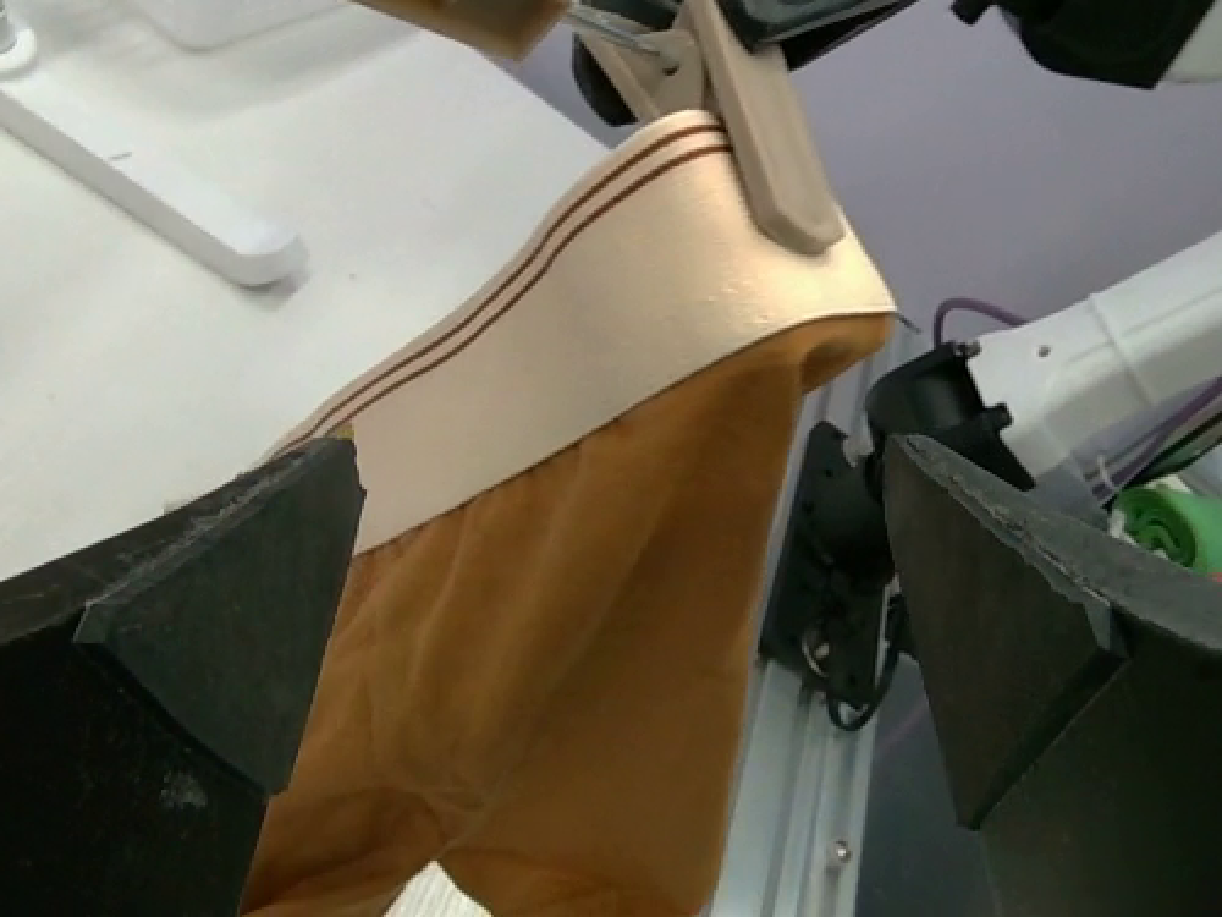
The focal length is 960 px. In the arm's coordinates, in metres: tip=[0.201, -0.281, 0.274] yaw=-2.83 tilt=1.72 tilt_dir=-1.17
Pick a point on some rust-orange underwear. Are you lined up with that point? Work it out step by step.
Rust-orange underwear: pixel (575, 727)
Going straight down, the gripper lands at: (619, 450)
Error right in the image ≈ 0.020 m (measured in the arm's xy plane; from this camera angle, the point appears left of the landing spot)
Error up in the image ≈ -0.017 m
Image right, in the arm's axes = (cos(yaw), sin(yaw)) = (cos(-2.83), sin(-2.83)) = (-0.952, -0.307)
Image up, in the arm's axes = (-sin(yaw), cos(yaw)) = (0.307, -0.952)
Move = error right × image right + error up × image up = 0.020 × (-0.952, -0.307) + (-0.017) × (0.307, -0.952) = (-0.024, 0.010) m
New position = tip + move = (0.201, -0.281) + (-0.024, 0.010) = (0.177, -0.271) m
Distance to move = √((-0.024)² + 0.010²) = 0.026 m
Lined up (within 0.02 m)? 0.026 ≥ 0.02, so no
